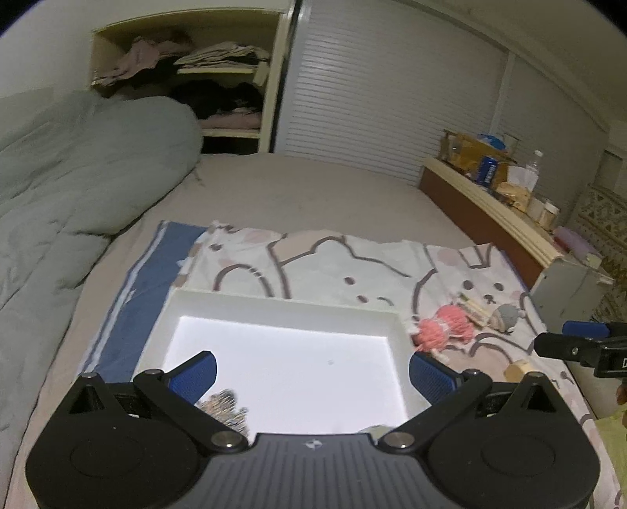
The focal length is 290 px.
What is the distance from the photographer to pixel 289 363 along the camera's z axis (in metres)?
0.360

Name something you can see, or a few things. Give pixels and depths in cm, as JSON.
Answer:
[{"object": "grey duvet", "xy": [74, 188], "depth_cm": 41.5}, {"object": "white open box", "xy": [281, 309], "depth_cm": 38.7}, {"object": "cartoon-print cloth", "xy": [333, 262], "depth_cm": 55.2}]

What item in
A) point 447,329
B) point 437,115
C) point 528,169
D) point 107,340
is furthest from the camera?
point 437,115

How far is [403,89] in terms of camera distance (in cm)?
93.2

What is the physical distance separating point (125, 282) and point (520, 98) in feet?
5.262

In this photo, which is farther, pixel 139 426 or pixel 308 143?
pixel 308 143

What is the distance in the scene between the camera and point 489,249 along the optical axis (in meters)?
0.625

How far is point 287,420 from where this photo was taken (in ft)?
0.975

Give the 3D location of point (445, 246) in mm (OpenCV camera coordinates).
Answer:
(346, -106, 713)

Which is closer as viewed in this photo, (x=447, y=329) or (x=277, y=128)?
(x=447, y=329)

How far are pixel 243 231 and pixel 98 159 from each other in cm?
46.2

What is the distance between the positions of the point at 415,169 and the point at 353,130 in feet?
1.044

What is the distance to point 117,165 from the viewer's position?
1.885 feet

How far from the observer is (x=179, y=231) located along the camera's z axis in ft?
1.839

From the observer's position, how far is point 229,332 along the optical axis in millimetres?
383

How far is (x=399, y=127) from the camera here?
40.58 inches

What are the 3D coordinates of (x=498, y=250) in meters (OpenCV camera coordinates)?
(0.459, -0.090, 0.621)

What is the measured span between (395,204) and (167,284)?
0.721 meters
